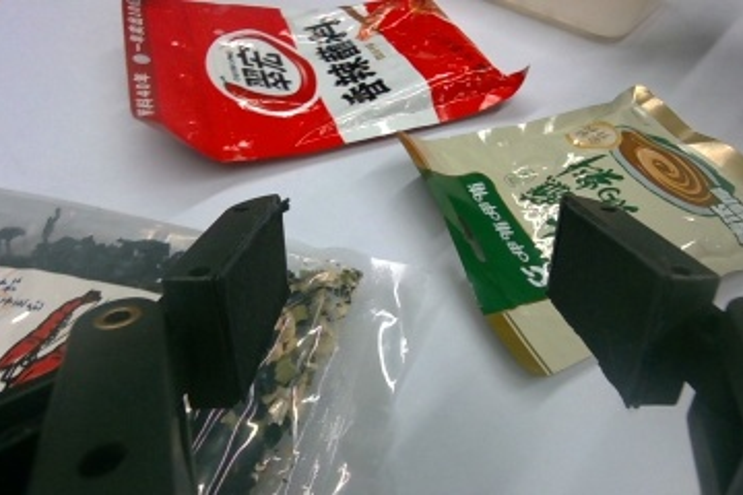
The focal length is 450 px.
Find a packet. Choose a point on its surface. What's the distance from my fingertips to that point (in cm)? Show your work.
Where the fingertips would meet: at (411, 228), depth ≈ 10.8 cm
Packet: at (265, 81), depth ≈ 26.7 cm
Forward = object depth − fingertip depth = 26.7 − 10.8 = 15.9 cm
Right of the fingertips ≈ -8.0 cm
Down from the fingertips ≈ -9.5 cm
Total distance = √(forward² + right² + down²) = √(15.9² + (-8.0)² + (-9.5)²) = 20.2 cm
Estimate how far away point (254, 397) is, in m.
0.139
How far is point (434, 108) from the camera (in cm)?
25.9
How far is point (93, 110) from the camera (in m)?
0.253
